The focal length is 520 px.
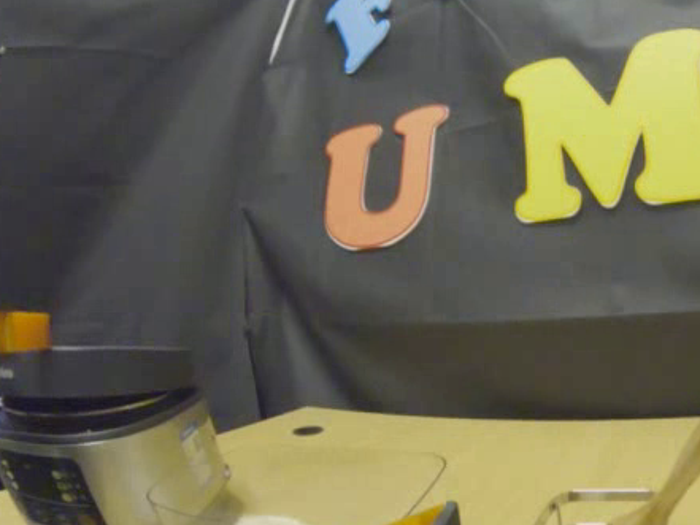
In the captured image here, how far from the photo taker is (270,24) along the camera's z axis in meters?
1.459

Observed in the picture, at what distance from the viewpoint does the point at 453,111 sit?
36.58 inches

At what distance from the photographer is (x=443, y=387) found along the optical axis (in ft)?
2.993

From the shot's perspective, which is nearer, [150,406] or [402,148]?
[150,406]

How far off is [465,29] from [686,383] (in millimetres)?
838

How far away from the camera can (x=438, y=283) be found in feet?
2.988

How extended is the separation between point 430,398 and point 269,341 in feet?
1.627

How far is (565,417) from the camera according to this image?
0.738 meters

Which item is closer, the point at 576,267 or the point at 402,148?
the point at 576,267

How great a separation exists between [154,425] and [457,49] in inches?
34.92

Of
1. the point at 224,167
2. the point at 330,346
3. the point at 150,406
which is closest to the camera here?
the point at 150,406

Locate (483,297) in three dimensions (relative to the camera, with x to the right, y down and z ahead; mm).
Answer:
(220, 64, 839)

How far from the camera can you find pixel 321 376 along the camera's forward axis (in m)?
1.174

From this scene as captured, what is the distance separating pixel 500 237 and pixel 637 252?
0.234 metres

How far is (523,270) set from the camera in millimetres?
788

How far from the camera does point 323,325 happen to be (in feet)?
3.741

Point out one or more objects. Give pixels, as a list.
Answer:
- pale wooden spoon (697, 457)
- clear plastic container (300, 497)

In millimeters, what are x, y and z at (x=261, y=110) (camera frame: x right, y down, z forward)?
(-283, -471, 1412)
